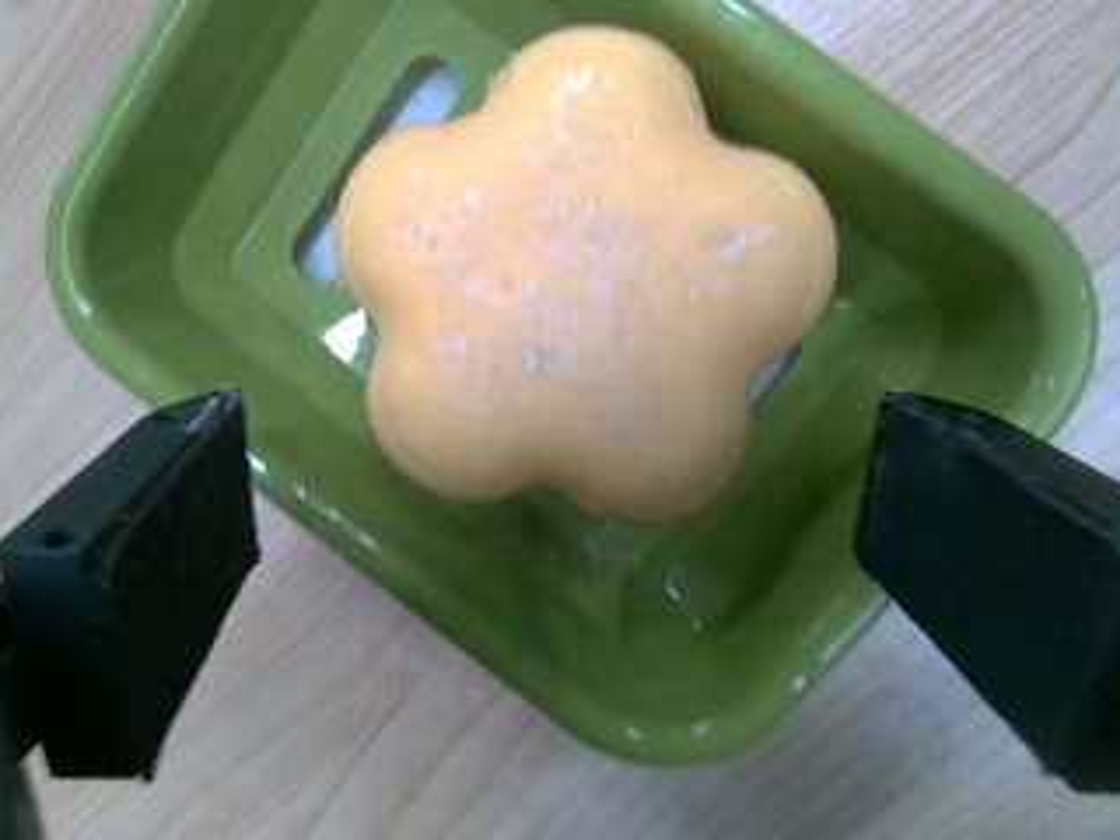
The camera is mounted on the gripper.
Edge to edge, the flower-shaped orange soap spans five centimetres.
